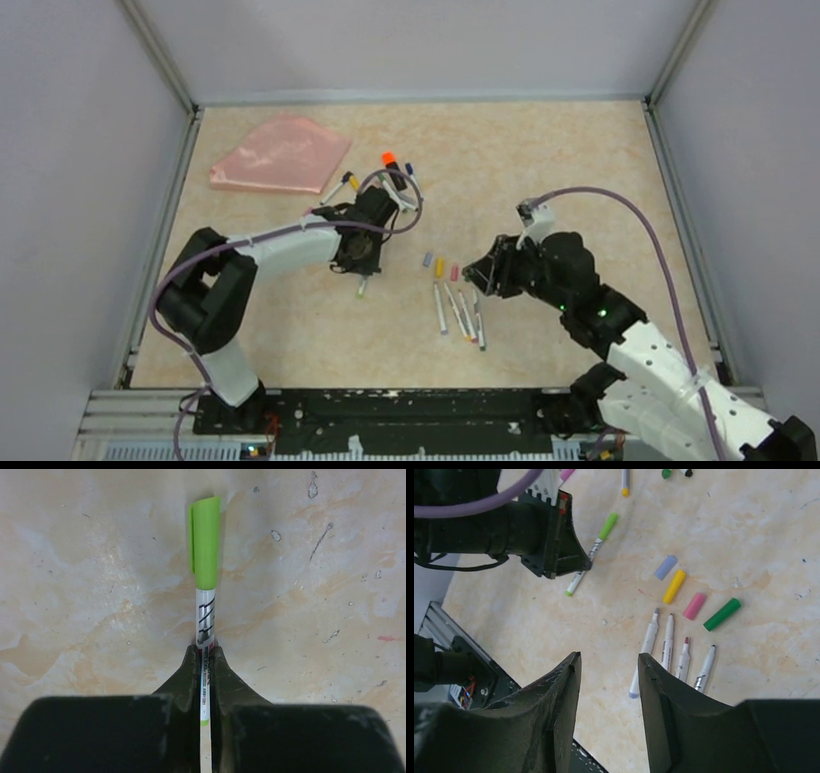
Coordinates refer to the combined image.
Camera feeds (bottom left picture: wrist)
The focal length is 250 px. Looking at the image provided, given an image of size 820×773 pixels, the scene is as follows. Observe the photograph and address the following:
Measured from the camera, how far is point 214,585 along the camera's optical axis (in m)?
0.127

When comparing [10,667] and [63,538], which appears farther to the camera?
[10,667]

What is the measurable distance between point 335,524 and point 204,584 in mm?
68

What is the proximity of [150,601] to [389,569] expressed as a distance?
0.126m

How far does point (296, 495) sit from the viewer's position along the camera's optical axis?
0.364ft

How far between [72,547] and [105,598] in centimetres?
3.0

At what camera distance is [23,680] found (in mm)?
168

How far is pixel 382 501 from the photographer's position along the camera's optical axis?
111mm

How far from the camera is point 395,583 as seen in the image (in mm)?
128

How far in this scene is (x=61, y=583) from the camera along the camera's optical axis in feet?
0.440

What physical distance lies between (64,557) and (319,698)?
0.177m

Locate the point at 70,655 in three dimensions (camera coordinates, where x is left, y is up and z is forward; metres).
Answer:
(0.086, -0.022, 0.157)

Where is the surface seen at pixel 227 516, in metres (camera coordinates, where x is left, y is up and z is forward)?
(-0.010, 0.049, 0.116)

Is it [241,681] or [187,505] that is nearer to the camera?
[241,681]

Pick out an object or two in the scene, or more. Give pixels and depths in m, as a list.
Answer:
- pen (205,618): 0.133 m

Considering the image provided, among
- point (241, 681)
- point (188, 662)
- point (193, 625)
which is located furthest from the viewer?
point (193, 625)

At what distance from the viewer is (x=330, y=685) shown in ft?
0.530

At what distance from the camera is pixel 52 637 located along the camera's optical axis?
151 mm
